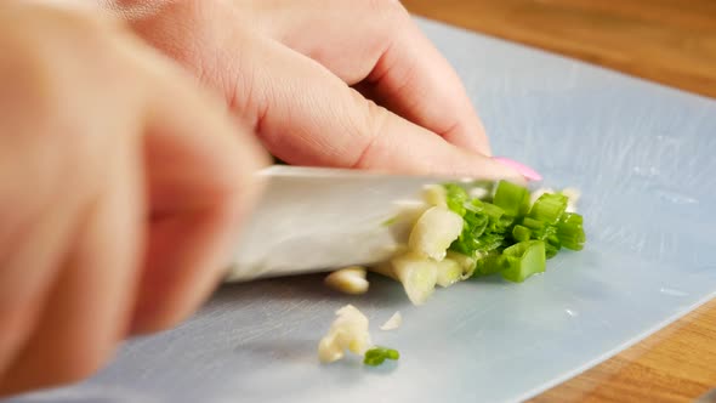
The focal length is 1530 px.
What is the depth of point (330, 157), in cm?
44.0
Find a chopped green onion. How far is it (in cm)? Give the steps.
Position in the image: (524, 260)
Edge pixels: (503, 277), (544, 244)
Apparent size = sqrt((544 - 503)^2 + (277 - 244)^2) = 53 px
Actual size: about 1.5 cm
Distance = focal length * actual size / apparent size = 1530 * 1.5 / 53 = 43.3 cm
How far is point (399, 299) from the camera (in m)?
0.42
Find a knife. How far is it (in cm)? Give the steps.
Position in the image: (325, 221)
Edge pixels: (233, 250), (464, 180)
Apparent size = sqrt((464 - 233)^2 + (250 - 180)^2) = 241 px
Actual size: about 6.4 cm
Distance = focal length * actual size / apparent size = 1530 * 6.4 / 241 = 40.6 cm
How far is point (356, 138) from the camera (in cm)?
44.1
